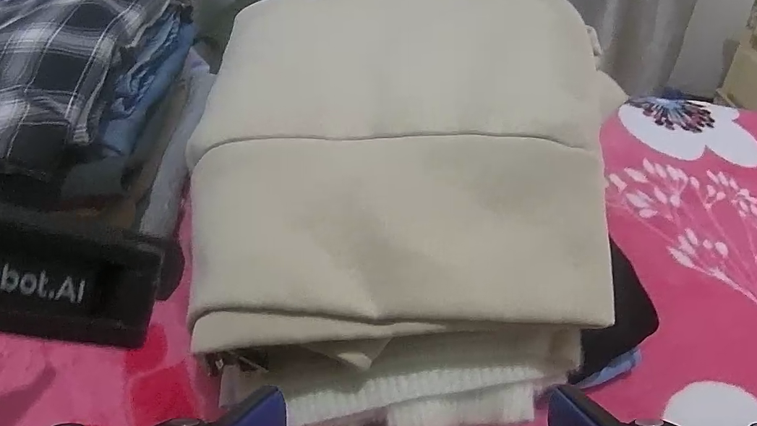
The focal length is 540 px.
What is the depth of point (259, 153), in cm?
24.1
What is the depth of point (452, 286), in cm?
22.9
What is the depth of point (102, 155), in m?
0.256
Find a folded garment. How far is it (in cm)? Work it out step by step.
Pixel: (395, 147)
Endpoints: (192, 214), (605, 214)
Apparent size = 605 - 192 = 413 px
Actual size: about 19.5 cm
Depth = focal length * actual size / apparent size = 540 * 19.5 / 413 = 25.5 cm
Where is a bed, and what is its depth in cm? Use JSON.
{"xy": [749, 320], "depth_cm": 34.9}
